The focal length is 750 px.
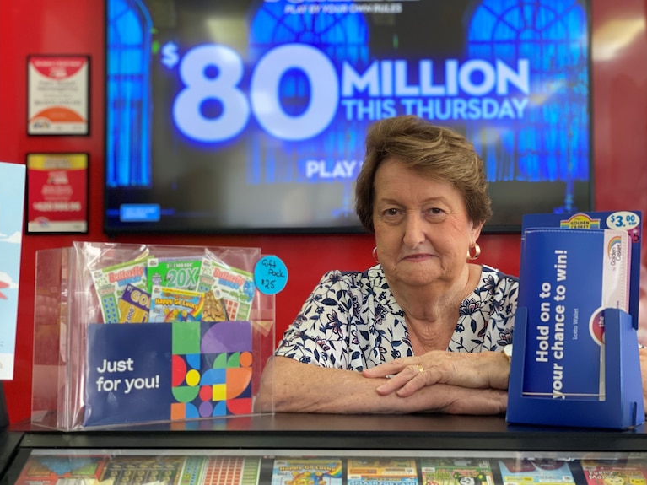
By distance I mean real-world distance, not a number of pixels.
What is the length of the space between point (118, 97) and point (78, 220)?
56 centimetres

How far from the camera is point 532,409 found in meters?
1.09

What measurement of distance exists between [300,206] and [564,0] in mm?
1412

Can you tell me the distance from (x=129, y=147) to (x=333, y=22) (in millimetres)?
1015

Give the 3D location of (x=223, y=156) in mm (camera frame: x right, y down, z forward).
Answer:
(-424, -366, 3193)

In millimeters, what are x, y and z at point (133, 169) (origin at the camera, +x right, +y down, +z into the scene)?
(-806, -312, 3180)

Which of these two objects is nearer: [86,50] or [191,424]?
[191,424]

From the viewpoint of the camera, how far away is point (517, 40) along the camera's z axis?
10.4 ft

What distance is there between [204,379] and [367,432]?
0.89 ft

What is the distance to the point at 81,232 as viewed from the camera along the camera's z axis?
3.23 metres

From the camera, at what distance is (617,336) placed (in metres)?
1.07

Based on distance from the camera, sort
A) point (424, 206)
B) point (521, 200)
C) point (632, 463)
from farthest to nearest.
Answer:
point (521, 200) > point (424, 206) > point (632, 463)

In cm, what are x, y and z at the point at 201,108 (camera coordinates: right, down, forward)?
(-52, -57, 320)

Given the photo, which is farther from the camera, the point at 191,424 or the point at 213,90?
the point at 213,90

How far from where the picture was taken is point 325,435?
39.5 inches

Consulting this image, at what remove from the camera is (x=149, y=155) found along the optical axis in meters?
3.19

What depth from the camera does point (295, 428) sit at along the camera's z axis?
1032mm

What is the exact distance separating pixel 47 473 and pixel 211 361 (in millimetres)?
274

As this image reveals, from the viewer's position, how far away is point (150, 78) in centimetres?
320

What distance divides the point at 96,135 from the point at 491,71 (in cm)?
172

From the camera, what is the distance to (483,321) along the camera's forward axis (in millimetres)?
1864

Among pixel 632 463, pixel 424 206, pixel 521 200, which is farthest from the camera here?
pixel 521 200
